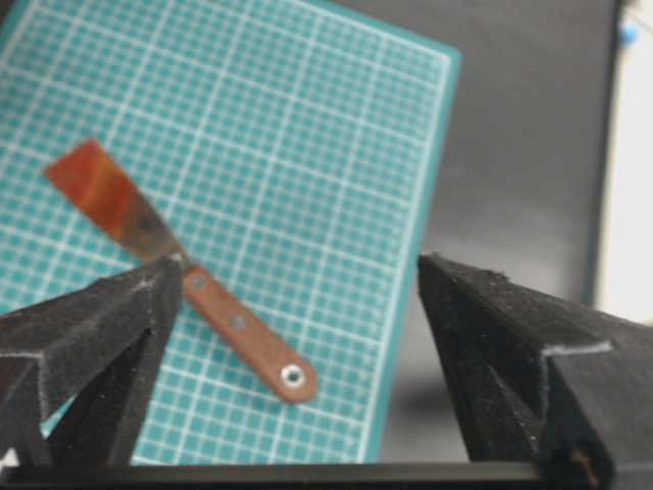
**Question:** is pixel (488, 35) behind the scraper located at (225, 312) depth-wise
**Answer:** Yes

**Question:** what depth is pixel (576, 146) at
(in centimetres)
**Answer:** 50.7 centimetres

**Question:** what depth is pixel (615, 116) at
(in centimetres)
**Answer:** 52.8 centimetres

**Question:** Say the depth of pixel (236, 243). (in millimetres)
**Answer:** 405 millimetres

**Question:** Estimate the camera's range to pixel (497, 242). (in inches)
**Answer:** 17.9 inches

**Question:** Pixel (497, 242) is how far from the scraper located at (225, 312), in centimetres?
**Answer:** 20.3 centimetres

